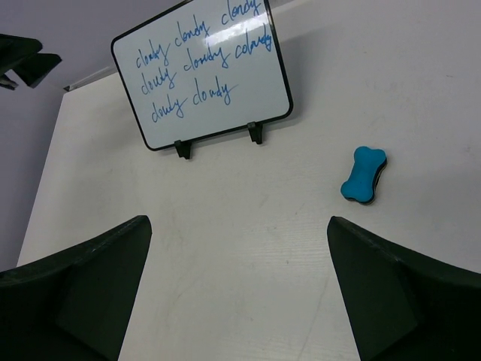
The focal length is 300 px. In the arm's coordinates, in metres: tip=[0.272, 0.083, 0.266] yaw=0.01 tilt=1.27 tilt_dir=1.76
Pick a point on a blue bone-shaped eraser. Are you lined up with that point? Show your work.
Blue bone-shaped eraser: at (358, 188)
Going straight down, the gripper lands at: (343, 259)
Offset right in the picture ≈ 0.031 m
Offset up in the picture ≈ 0.083 m
Picture right, in the arm's axes = (cos(yaw), sin(yaw)) = (cos(0.01), sin(0.01)) = (1.000, 0.010)
Picture up, in the arm's axes = (-sin(yaw), cos(yaw)) = (-0.010, 1.000)
Move = offset right × picture right + offset up × picture up = 0.031 × (1.000, 0.010) + 0.083 × (-0.010, 1.000) = (0.030, 0.083) m
Target = tip + move = (0.272, 0.083) + (0.030, 0.083) = (0.302, 0.166) m
Length of the move = √(0.030² + 0.083²) = 0.088 m
Lined up (within 0.02 m)? 0.088 ≥ 0.02, so no
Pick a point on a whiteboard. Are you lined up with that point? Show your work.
Whiteboard: at (201, 67)
Going straight down, the gripper lands at: (343, 259)
Offset right in the picture ≈ -0.168 m
Offset up in the picture ≈ 0.301 m
Picture right, in the arm's axes = (cos(yaw), sin(yaw)) = (cos(0.01), sin(0.01)) = (1.000, 0.010)
Picture up, in the arm's axes = (-sin(yaw), cos(yaw)) = (-0.010, 1.000)
Move = offset right × picture right + offset up × picture up = -0.168 × (1.000, 0.010) + 0.301 × (-0.010, 1.000) = (-0.171, 0.299) m
Target = tip + move = (0.272, 0.083) + (-0.171, 0.299) = (0.101, 0.382) m
Length of the move = √((-0.171)² + 0.299²) = 0.344 m
Lined up (within 0.02 m)? 0.344 ≥ 0.02, so no
